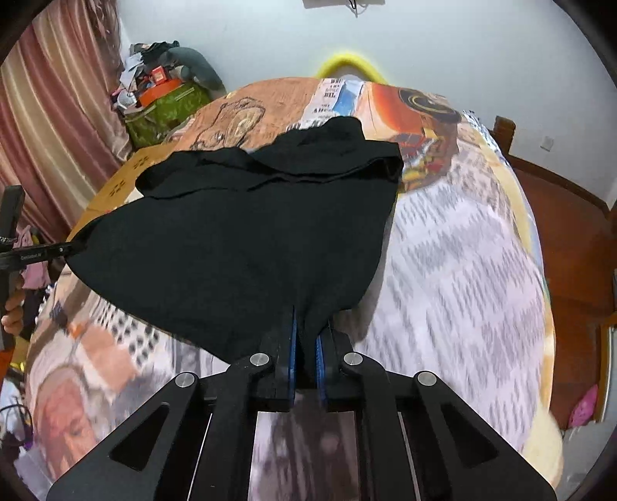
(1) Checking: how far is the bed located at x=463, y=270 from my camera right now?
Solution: around 14.1 cm
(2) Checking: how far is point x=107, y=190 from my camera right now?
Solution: around 63.8 cm
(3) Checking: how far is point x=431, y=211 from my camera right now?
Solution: around 18.5 cm
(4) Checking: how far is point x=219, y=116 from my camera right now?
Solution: around 55.5 cm
